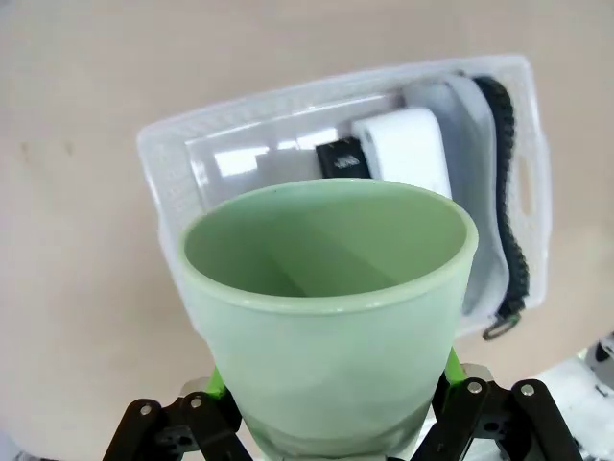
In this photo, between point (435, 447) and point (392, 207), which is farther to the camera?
point (392, 207)

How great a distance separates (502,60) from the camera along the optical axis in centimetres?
28.3

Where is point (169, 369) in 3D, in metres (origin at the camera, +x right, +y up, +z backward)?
(-0.147, -0.142, -0.334)

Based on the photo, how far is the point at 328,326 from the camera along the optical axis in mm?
71

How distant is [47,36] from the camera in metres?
0.224

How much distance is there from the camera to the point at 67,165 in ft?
0.867

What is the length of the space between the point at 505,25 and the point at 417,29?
0.108 metres

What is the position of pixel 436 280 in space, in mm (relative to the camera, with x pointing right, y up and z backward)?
(29, -10, -73)

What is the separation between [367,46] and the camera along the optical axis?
0.268m

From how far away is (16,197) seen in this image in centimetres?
26.4

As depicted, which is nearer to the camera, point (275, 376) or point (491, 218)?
point (275, 376)

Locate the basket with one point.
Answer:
[164,155]

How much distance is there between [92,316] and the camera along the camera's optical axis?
307 mm

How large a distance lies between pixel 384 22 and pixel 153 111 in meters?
0.215

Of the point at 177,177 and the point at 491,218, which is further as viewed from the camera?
the point at 177,177

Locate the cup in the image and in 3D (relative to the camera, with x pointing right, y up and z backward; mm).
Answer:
(326, 307), at (4, -14, -69)

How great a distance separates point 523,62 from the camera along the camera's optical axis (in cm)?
28.4

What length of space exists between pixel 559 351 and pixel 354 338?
0.512 metres

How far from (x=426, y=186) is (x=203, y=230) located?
170mm
